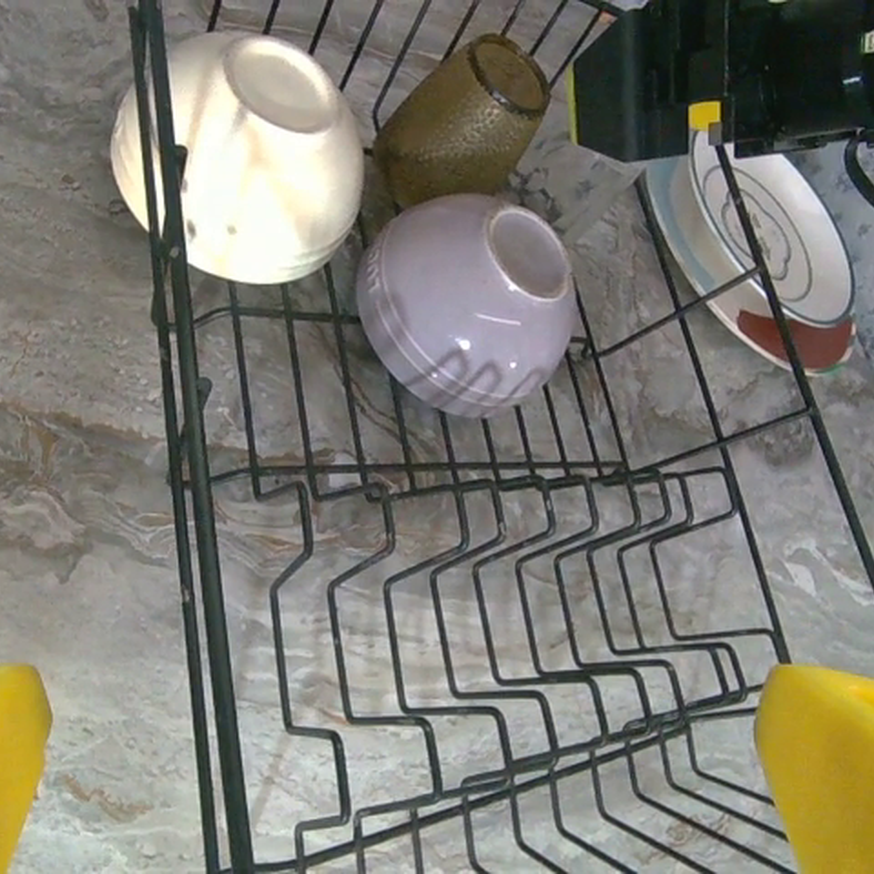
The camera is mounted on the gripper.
Comparing the cream bowl at pixel (270, 192) with the dish rack at pixel (481, 565), which one lies closer to the fingertips of the gripper?
the cream bowl
If the cream bowl at pixel (270, 192) were picked up and set down at the glossy glazed lilac bowl at pixel (465, 283), which way would it have moved across the image: left or right?
right
Judging by the image, which way, down or up, should the dish rack at pixel (481, 565) go to reach the glossy glazed lilac bowl at pixel (465, 283)?
up
Moving 20 inches along the pointing direction, do the gripper's fingertips overshoot the glossy glazed lilac bowl at pixel (465, 283)? Reply YES or NO.
YES
